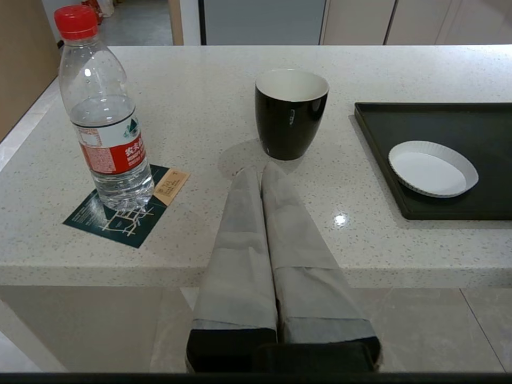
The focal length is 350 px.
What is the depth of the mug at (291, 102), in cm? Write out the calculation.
Physical span ≈ 12.3 cm
Edges: (291, 69), (291, 159)
Apparent span = 159 − 69 = 90 px
Depth = focal length × physical span / apparent span = 350 × 12.3 / 90 = 47.8 cm
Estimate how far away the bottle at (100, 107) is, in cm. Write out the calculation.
Physical span ≈ 5.8 cm
Edges: (69, 117), (131, 99)
Apparent span = √((131 − 69)² + (117 − 99)²) = 65 px
Depth = focal length × physical span / apparent span = 350 × 5.8 / 65 = 31.2 cm
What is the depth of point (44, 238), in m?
0.384
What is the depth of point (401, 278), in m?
0.356
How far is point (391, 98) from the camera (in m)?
0.607
